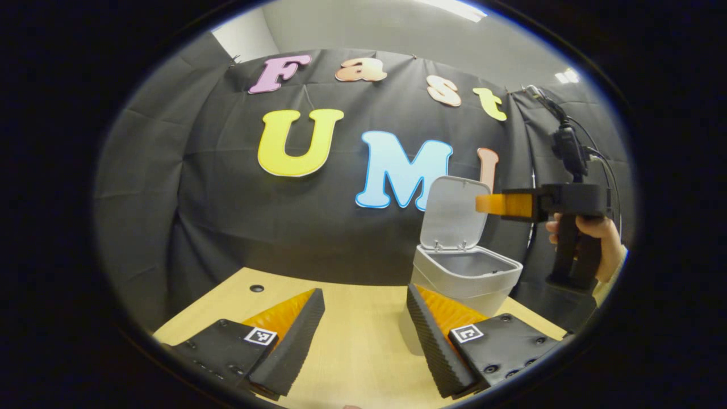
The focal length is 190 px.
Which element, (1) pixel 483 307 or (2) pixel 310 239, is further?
(2) pixel 310 239

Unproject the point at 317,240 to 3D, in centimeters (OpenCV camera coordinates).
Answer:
(-18.5, 15.0, 73.2)

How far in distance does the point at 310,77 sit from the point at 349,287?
3.947ft

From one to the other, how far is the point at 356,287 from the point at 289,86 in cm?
117.4

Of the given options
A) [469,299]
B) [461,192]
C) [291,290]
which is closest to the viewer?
[469,299]

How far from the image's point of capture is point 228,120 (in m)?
0.664

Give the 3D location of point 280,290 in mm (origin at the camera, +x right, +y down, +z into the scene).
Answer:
(-332, 382, 628)

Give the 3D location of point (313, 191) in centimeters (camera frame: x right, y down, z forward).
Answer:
(-19.4, -7.8, 70.9)

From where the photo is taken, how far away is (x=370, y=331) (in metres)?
0.448

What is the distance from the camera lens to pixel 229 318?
1.181 feet

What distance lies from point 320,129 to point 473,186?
2.085ft

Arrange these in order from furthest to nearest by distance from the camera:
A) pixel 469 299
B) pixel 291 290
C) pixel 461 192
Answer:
pixel 291 290 → pixel 461 192 → pixel 469 299

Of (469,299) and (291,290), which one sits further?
(291,290)

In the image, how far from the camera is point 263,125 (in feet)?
2.225

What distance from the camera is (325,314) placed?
0.519m

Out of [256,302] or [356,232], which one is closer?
[256,302]

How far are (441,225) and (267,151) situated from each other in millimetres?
733

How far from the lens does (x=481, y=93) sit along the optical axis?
763mm

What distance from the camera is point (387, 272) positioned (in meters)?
0.778

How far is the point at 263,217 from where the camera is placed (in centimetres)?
69.7

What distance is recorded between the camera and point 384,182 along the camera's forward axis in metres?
0.726

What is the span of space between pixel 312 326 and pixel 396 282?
30.45 inches

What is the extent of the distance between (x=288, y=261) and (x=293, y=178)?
40.9 centimetres
